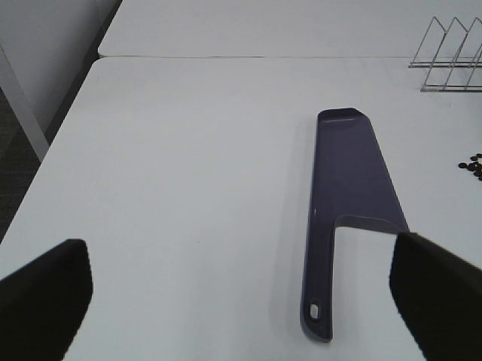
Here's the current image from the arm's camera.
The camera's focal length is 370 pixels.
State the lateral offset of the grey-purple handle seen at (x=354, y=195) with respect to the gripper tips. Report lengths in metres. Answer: Something like 0.150 metres to the right.
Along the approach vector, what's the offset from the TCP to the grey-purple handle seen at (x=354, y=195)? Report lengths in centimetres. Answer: 32.5 centimetres in the pointing direction.
